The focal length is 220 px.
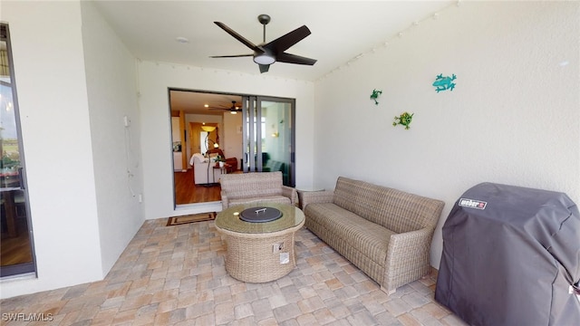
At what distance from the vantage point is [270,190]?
4023mm

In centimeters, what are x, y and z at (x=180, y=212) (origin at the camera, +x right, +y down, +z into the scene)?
(-205, 93, 409)

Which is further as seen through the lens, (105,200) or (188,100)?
(188,100)

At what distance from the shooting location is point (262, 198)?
364 centimetres

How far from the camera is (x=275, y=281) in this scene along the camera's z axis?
7.21ft

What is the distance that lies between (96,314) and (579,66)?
394cm

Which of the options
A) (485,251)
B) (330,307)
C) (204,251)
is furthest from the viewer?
(204,251)

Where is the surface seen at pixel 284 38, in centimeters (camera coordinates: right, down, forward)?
(-5, -116, 203)

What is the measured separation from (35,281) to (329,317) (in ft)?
8.67

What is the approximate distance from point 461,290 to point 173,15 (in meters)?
3.66

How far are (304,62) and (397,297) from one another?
8.57 feet

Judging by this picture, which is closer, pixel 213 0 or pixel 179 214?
pixel 213 0

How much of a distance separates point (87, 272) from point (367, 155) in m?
3.56

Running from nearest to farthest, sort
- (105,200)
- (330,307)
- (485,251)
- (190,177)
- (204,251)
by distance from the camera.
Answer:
(485,251)
(330,307)
(105,200)
(204,251)
(190,177)

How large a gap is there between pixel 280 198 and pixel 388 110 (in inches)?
82.2

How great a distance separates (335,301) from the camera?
1931 millimetres

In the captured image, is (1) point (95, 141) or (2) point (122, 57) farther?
(2) point (122, 57)

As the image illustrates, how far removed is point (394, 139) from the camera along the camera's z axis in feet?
9.21

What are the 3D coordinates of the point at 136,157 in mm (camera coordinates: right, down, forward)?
(-2404, -92, 3416)

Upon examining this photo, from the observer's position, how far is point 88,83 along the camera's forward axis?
202cm

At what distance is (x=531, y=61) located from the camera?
1.66 meters

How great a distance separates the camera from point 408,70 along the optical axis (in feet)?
8.50

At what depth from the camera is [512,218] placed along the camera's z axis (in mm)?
1404
